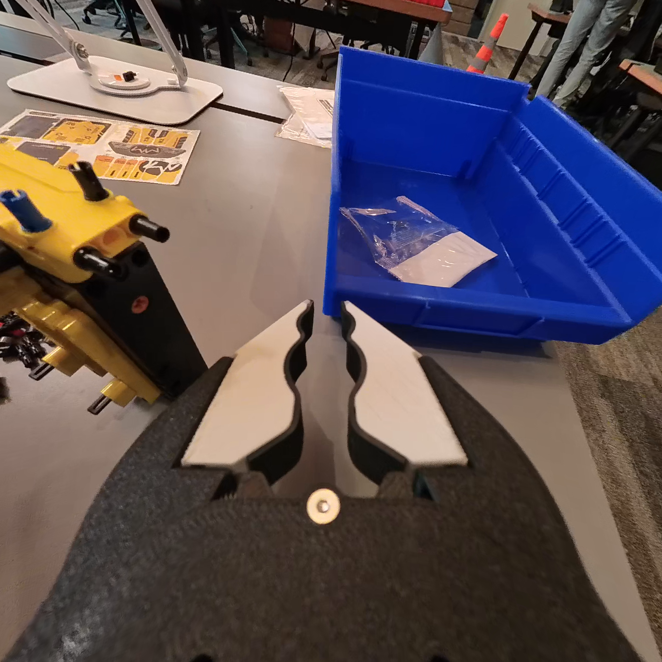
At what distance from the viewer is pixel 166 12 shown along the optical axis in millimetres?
1553

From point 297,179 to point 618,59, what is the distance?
4.06 metres

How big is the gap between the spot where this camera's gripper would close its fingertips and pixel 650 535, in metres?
1.31

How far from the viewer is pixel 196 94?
408 mm

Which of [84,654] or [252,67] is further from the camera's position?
[252,67]

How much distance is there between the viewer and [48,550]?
0.400 feet

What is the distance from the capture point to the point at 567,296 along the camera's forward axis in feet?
0.73

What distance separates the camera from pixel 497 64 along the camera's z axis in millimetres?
3869

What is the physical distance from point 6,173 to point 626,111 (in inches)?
167.63

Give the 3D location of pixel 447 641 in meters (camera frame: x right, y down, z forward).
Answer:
(0.016, 0.042, 0.038)

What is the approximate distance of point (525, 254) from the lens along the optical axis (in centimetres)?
26.8

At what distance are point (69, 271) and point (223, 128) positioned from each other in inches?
15.50

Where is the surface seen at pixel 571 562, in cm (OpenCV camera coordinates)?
(4.2, 4.0, 4.8)

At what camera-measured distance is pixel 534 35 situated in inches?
107.49

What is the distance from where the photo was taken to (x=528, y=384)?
206 mm

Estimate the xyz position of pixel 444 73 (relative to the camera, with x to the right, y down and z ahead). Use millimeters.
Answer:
(122, -276, 298)

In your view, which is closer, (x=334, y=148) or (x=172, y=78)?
(x=334, y=148)

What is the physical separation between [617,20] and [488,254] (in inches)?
149.91

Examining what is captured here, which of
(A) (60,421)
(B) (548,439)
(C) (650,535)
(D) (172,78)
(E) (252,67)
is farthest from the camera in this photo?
(E) (252,67)

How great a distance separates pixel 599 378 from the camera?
1.13m

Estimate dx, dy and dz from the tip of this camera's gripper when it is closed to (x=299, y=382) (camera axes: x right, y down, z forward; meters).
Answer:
(-0.021, 0.049, 0.030)

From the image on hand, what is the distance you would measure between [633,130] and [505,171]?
1.78 metres

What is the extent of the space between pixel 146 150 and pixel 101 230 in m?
0.34

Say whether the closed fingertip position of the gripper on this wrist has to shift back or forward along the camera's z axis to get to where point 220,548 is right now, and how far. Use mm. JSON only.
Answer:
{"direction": "back", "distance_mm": 106}

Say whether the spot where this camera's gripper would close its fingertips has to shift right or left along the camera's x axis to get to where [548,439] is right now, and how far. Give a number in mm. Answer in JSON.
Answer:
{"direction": "right", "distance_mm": 143}

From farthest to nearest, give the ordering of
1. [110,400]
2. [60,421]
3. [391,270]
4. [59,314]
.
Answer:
[391,270] → [60,421] → [110,400] → [59,314]
